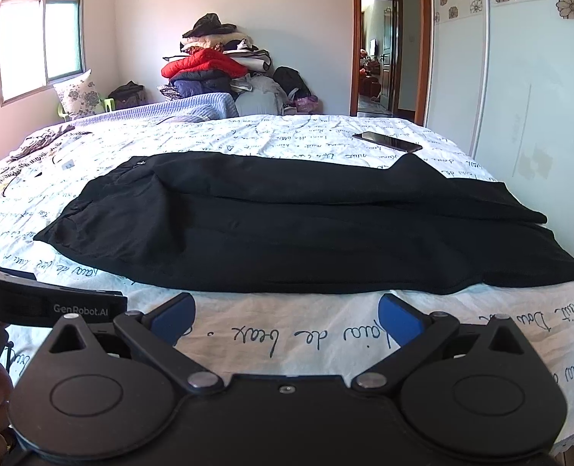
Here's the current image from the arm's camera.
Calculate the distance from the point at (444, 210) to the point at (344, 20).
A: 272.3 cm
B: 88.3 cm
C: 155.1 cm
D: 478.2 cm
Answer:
A
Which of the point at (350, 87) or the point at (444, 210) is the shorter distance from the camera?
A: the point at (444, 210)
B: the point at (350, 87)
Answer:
A
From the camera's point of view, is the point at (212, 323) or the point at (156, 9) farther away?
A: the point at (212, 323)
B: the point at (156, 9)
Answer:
B
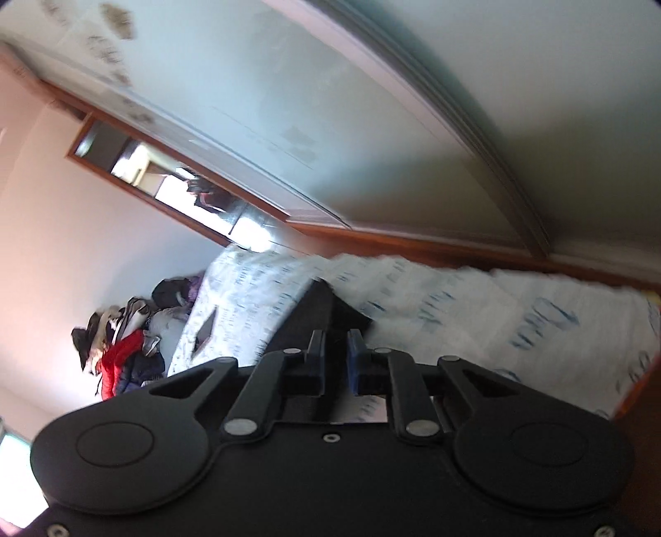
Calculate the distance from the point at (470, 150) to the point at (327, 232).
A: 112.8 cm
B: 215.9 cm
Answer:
A
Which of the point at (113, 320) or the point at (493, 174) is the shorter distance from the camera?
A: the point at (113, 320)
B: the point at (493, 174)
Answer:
B
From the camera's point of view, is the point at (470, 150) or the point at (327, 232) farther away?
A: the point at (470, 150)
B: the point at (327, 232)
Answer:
B
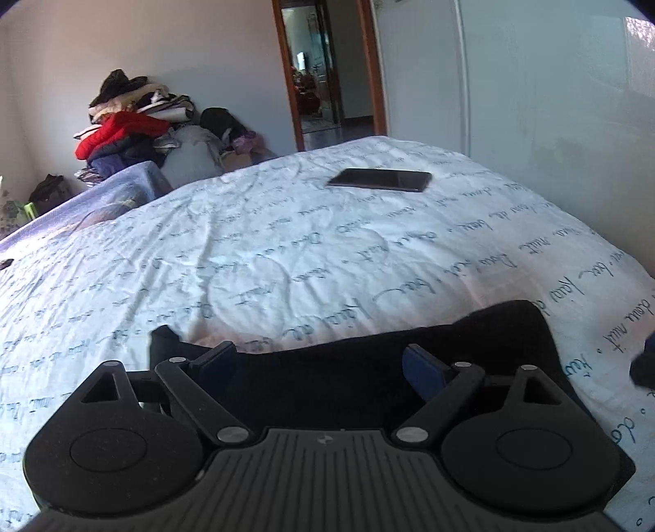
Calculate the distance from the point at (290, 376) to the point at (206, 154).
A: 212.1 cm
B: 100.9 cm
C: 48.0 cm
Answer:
A
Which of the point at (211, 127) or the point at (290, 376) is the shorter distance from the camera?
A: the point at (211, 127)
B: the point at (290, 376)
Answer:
B
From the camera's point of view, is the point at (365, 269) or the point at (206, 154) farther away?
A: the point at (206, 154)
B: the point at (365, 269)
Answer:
A
